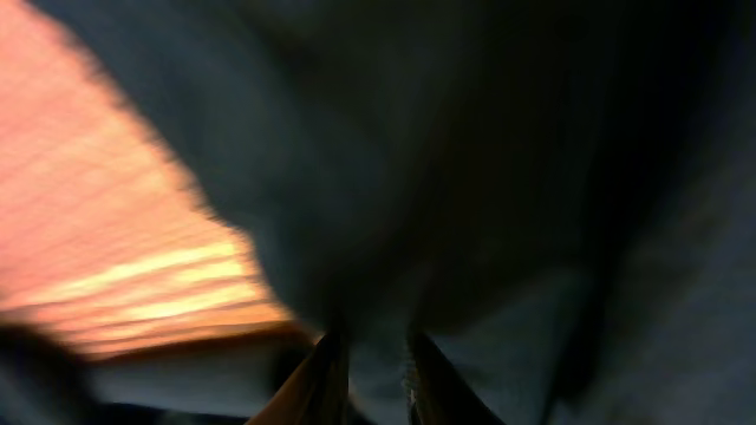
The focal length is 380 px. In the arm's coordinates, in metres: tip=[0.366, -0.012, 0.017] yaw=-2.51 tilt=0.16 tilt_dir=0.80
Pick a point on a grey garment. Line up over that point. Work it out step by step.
Grey garment: at (399, 133)
Spot straight below the gripper: (386, 293)
Offset right in the picture ≈ 0.003 m
Offset up in the picture ≈ 0.048 m
Picture right, in the arm's axes = (cos(yaw), sin(yaw)) = (cos(-2.51), sin(-2.51)) = (-0.807, -0.590)
Picture up, in the arm's axes = (-sin(yaw), cos(yaw)) = (0.590, -0.807)
Move = offset right · picture right + offset up · picture up = 0.003 · (-0.807, -0.590) + 0.048 · (0.590, -0.807) = (0.026, -0.041) m
New position = tip + move = (0.366, -0.012) + (0.026, -0.041) = (0.392, -0.053) m
Distance to move = √(0.026² + (-0.041)²) = 0.049 m
Lined up already (within 0.02 m)? 0.049 ≥ 0.02, so no
